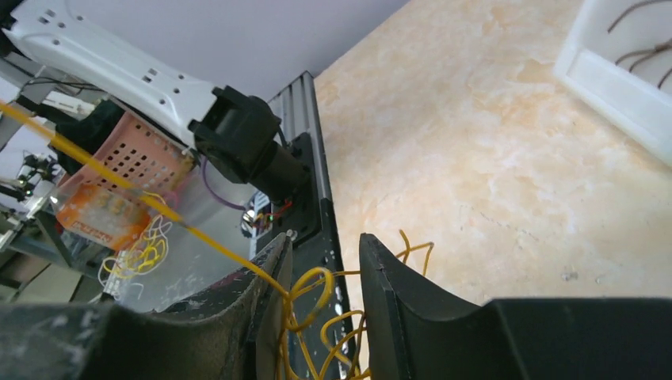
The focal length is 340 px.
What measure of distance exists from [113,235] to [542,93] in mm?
775

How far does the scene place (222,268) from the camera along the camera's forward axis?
1.539 ft

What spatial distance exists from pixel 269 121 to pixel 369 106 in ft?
0.49

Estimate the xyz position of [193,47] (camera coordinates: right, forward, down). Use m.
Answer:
(-0.261, 0.623, -0.266)

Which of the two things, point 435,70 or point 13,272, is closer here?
point 435,70

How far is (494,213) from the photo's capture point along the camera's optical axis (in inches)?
10.59

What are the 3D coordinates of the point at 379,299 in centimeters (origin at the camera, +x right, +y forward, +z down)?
(1.1, 9.1, 2.9)

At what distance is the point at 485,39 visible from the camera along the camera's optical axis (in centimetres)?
39.0

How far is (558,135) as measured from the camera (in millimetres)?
270

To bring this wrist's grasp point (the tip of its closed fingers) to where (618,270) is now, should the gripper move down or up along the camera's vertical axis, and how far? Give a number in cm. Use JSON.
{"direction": "down", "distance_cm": 2.6}

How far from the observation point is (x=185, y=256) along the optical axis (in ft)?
1.83

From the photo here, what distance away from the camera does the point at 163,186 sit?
30.43 inches

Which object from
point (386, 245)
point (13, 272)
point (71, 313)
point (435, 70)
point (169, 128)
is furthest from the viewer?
point (13, 272)

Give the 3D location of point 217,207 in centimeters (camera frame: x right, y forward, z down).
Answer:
(-20.4, 58.9, 2.7)

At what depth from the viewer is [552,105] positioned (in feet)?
0.94

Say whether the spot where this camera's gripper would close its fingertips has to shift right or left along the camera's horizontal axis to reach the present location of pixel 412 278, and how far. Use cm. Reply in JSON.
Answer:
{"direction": "right", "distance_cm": 2.5}

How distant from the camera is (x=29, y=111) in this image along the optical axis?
24.55 inches

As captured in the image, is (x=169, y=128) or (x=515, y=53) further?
(x=169, y=128)

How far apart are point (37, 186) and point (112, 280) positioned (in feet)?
8.11

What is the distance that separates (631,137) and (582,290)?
0.379 ft

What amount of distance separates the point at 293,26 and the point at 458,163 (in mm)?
452

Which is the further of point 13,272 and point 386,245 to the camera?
point 13,272

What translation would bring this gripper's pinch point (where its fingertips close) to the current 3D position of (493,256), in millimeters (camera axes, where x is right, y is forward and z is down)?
(120, 103, 27)

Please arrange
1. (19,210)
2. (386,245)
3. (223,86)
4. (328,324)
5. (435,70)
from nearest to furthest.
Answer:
1. (328,324)
2. (386,245)
3. (435,70)
4. (223,86)
5. (19,210)

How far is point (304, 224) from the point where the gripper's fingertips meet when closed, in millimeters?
255

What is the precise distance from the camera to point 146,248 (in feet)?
2.18

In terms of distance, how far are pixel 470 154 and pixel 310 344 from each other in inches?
8.96
